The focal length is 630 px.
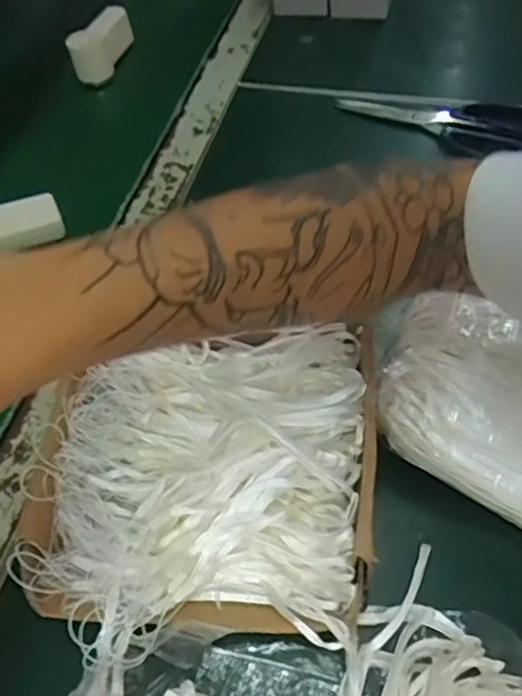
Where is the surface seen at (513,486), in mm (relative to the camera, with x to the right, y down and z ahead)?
(141, 77, 351)

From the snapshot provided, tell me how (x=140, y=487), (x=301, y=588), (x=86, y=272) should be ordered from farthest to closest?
(x=140, y=487) > (x=301, y=588) > (x=86, y=272)

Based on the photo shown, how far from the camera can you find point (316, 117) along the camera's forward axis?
0.632m

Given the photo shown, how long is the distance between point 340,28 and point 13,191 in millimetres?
460

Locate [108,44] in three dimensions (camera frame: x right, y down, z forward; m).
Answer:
(-0.159, -0.316, 0.675)

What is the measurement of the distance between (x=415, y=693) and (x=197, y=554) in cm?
13.5

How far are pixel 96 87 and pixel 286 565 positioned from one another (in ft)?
1.787

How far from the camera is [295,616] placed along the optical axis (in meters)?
0.324

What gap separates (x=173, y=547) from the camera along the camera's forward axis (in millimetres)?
348

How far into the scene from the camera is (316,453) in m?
0.375

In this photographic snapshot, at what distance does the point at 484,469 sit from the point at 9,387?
25.8 cm

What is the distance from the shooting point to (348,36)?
694mm

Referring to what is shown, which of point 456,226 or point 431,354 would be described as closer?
point 456,226

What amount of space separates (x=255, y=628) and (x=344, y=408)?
0.133 m

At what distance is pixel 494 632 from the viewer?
13.38 inches

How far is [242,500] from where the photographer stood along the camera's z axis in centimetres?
36.4

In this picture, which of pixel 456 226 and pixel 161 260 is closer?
pixel 161 260

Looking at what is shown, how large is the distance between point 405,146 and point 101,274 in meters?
0.439

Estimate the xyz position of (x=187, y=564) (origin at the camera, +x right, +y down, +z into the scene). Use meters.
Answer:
(-0.040, 0.119, 0.347)

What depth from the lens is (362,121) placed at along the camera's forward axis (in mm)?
614

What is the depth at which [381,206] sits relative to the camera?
0.295 meters

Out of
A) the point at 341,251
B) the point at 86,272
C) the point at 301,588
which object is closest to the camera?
the point at 86,272

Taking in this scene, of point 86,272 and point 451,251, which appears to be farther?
point 451,251
